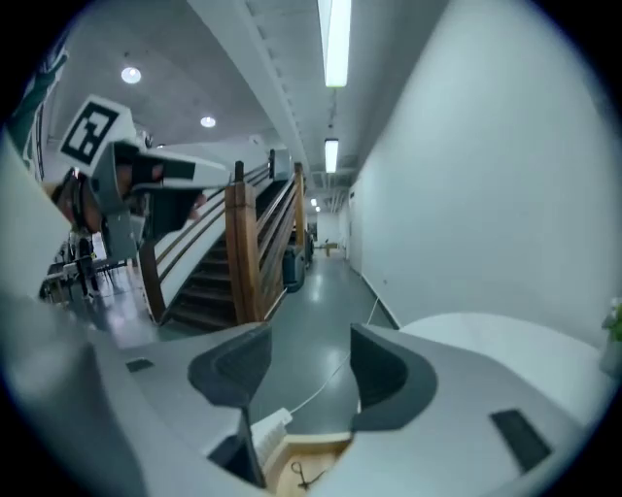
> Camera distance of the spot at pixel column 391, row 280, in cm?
149 centimeters
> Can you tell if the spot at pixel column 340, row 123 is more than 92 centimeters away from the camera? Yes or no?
yes
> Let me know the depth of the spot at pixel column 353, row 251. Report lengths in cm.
337 centimeters
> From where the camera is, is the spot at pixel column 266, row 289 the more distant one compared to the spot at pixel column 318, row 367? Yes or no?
yes
